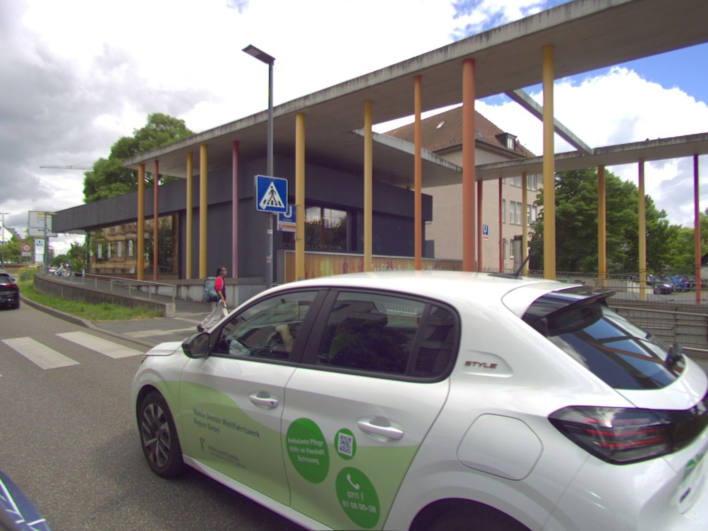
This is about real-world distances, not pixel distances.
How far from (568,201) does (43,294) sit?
31.2m

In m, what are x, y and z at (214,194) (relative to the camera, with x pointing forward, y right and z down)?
(18.59, -5.88, -2.94)

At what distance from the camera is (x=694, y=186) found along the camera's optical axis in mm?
17652

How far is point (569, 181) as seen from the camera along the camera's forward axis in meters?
31.3

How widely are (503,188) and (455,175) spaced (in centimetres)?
2067

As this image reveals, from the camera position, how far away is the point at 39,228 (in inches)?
1247

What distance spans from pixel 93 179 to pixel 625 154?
156 ft

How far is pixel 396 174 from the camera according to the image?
22321 millimetres

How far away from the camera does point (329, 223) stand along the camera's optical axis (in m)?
19.5

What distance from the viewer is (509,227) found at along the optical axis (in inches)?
1635

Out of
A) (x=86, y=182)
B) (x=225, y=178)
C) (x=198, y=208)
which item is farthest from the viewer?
(x=86, y=182)

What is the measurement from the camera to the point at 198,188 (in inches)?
764

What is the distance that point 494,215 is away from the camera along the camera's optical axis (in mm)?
39800

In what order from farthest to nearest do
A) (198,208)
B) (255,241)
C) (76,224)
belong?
(76,224) > (198,208) > (255,241)

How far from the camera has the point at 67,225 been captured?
29.3m

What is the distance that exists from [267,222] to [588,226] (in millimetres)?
21935

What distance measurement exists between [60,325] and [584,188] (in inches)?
1138

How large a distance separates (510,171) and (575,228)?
34.5 ft

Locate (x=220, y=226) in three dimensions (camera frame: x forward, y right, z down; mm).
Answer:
(18698, -5668, -1597)

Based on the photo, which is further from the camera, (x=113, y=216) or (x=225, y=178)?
(x=113, y=216)

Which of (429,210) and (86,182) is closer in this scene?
(429,210)

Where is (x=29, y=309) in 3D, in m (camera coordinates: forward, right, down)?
(17.10, -12.65, 1.66)

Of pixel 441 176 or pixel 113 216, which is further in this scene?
pixel 113 216
